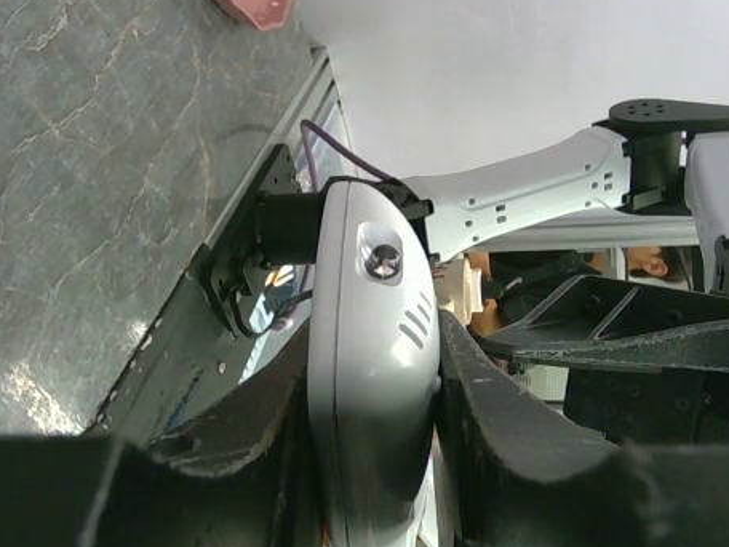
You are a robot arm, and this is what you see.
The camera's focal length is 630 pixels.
Please report the distance between the lens and pixel <128, 58>. Use cm. Leave out the unit.
39.0
Which is closer: pixel <397, 419>, pixel <120, 395>?
pixel <397, 419>
How far is pixel <157, 368> from where the picture was taken? Use cm. Leave out the unit.
41.5
What's the 3D distance pixel <397, 419> to pixel <120, 395>? Use cm. Leave out the unit.
31.9
Which is the closer of the two, pixel <726, 546> or pixel <248, 290>?
pixel <726, 546>
